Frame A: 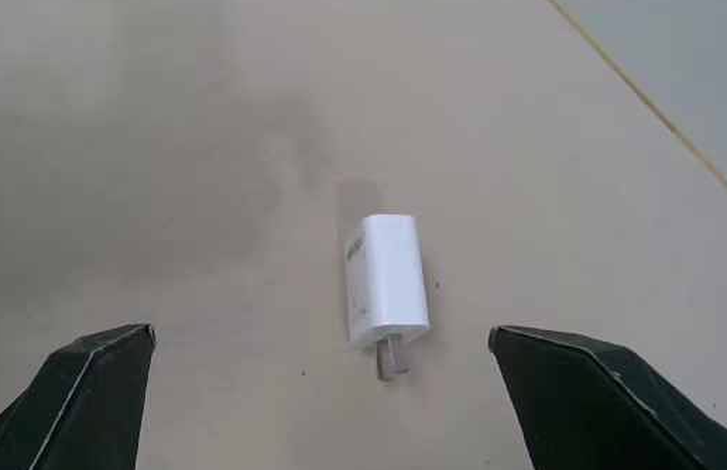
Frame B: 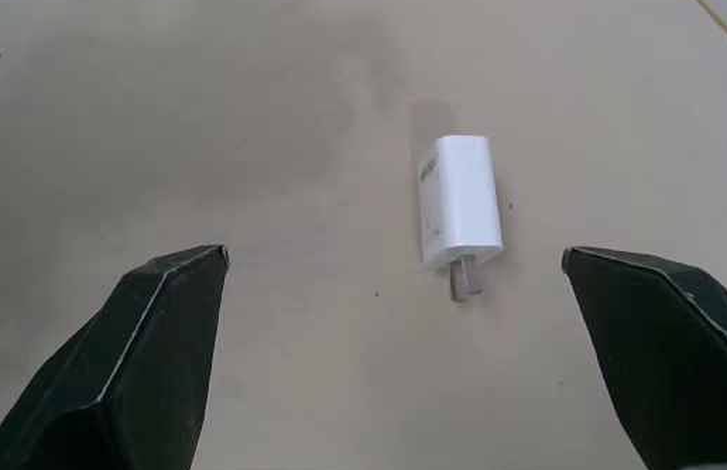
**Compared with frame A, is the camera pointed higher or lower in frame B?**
Lower

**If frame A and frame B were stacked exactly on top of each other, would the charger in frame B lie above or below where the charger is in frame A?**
Above

